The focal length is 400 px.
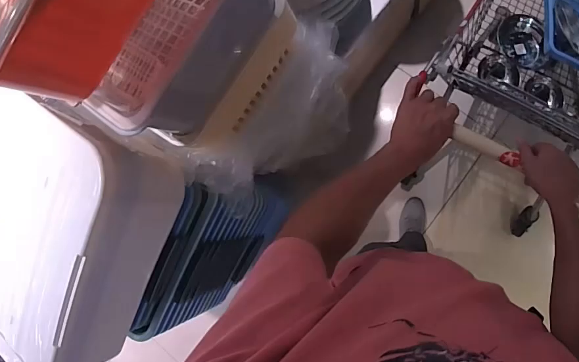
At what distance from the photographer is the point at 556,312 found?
39.8 cm

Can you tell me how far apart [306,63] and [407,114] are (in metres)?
0.297

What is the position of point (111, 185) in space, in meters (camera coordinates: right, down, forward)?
(-0.240, 0.002, 0.505)

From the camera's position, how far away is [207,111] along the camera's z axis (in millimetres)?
636

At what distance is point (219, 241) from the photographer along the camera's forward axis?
2.886 feet

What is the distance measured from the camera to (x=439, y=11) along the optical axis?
4.943 ft

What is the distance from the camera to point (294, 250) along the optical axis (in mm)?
382

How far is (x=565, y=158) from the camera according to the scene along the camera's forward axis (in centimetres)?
48.8

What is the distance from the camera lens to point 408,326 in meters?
0.320

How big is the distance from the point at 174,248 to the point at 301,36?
48.6cm

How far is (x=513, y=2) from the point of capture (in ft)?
3.325

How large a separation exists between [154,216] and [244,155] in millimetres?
205

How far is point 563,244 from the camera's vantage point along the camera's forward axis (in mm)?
433

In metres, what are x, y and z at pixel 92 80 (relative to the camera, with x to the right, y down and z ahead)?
(-0.208, -0.110, 0.380)

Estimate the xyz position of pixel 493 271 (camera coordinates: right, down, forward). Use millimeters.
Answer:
(771, 334, 1356)
